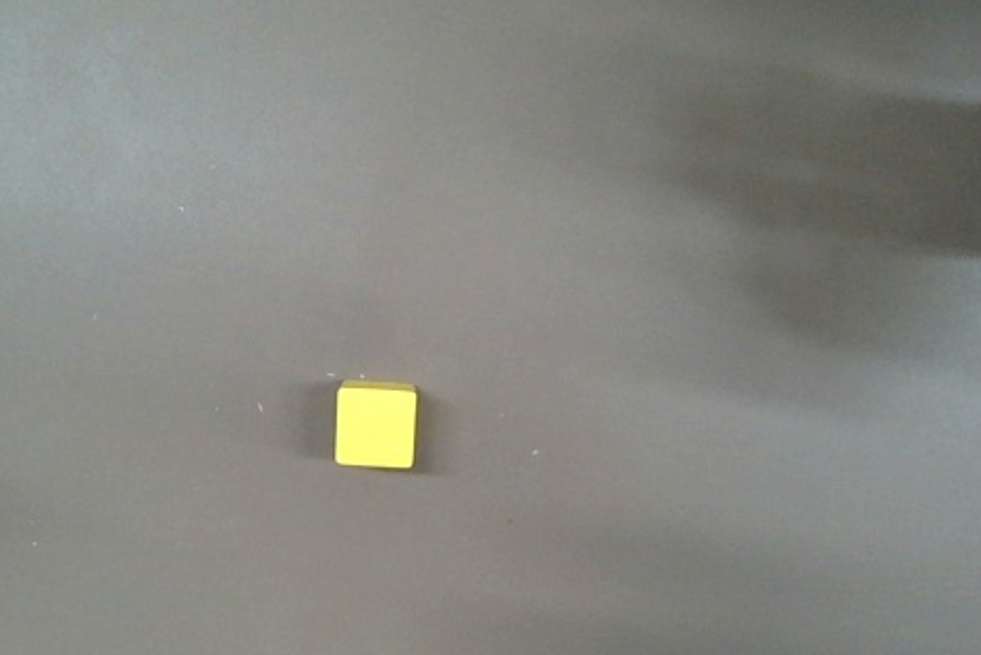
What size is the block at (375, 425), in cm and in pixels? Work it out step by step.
Real span ≈ 5.6 cm
Endpoints: (374, 469), (378, 381)
Apparent span = √((378 − 374)² + (469 − 381)²) = 88 px
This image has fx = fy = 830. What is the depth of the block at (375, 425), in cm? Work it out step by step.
Distance = focal length × real span ÷ apparent span = 830 × 5.6 ÷ 88 = 52.8 cm
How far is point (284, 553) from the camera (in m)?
0.59
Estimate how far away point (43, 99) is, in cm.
55.1
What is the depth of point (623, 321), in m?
0.56
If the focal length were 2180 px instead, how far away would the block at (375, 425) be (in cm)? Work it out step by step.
Distance = focal length × real span ÷ apparent span = 2180 × 5.6 ÷ 88 = 138.7 cm
